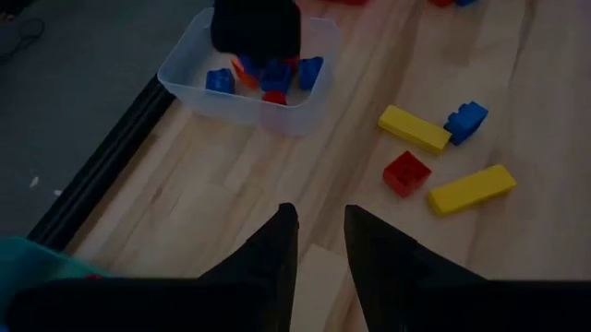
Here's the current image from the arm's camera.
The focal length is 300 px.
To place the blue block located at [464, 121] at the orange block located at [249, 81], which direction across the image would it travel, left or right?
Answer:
Left
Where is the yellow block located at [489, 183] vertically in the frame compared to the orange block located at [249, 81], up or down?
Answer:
Down
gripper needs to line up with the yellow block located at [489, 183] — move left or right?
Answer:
Right
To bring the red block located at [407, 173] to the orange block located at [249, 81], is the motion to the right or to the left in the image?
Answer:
Left
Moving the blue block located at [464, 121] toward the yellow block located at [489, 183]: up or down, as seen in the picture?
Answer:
Down
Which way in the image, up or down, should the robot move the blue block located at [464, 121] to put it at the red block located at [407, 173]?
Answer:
Down
